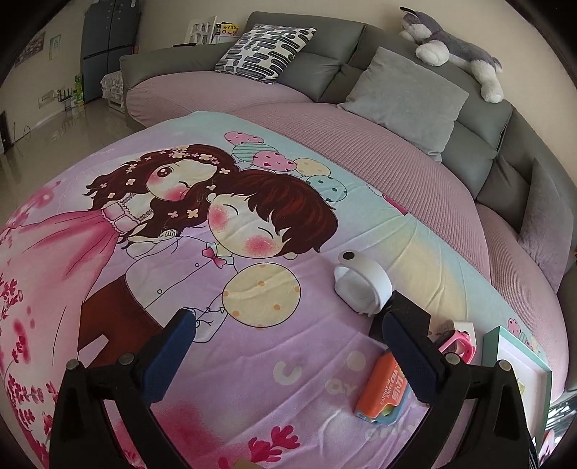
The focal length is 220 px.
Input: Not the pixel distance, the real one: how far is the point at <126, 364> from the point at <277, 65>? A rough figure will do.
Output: Approx. 42 inches
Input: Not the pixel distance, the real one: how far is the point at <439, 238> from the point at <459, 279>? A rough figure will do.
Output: Approx. 3 inches
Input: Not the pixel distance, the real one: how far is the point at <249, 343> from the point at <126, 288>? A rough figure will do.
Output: Approx. 5 inches
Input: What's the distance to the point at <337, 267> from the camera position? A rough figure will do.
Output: Approx. 8 inches
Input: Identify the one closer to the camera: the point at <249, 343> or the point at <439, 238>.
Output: The point at <249, 343>
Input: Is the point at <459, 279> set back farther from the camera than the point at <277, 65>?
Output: Nope
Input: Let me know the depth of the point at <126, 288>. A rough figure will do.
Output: Approx. 6 inches
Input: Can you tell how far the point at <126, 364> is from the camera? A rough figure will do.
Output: Approx. 2 inches
